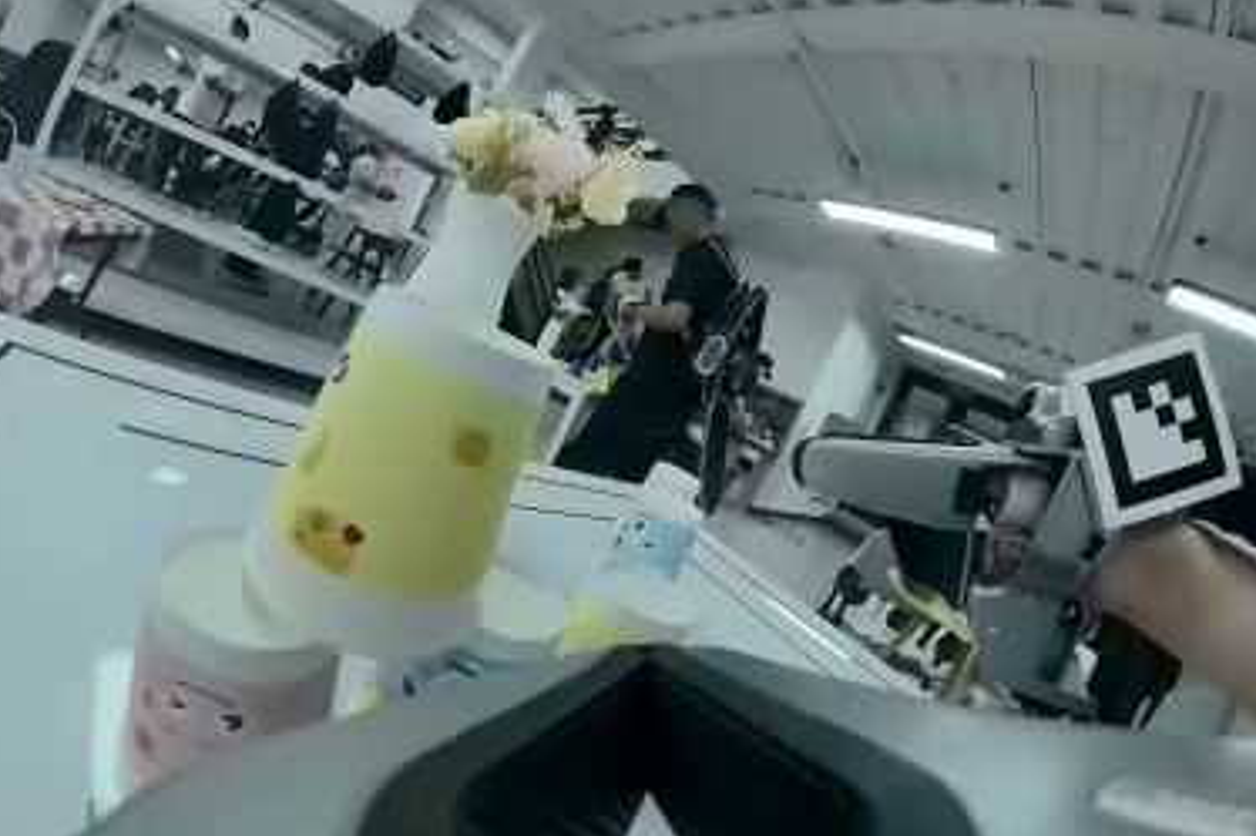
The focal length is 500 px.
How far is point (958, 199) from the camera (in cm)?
302.7
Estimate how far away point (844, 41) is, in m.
2.00
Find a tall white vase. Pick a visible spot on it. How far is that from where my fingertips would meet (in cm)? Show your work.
Where the fingertips would meet: at (670, 632), depth: about 11.0 cm
Tall white vase: at (478, 243), depth: about 35.3 cm
Ahead = object depth - fingertip depth = 35.3 - 11.0 = 24.3 cm
Right of the fingertips: about -12.3 cm
Down from the fingertips: about -16.8 cm
Total distance = sqrt(ahead^2 + right^2 + down^2) = sqrt(24.3^2 + (-12.3)^2 + (-16.8)^2) = 32.0 cm
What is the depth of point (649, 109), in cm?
364.6
